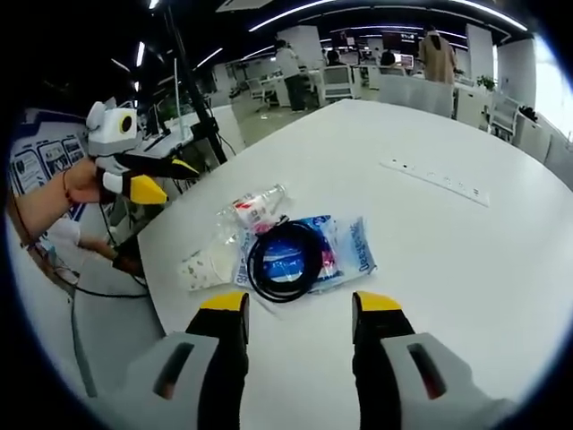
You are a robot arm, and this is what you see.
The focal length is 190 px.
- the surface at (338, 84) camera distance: 232.2 cm
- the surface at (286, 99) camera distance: 374.7 cm
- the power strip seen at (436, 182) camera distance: 33.8 cm
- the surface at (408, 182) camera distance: 35.8 cm
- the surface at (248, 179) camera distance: 48.6 cm
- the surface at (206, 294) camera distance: 26.5 cm
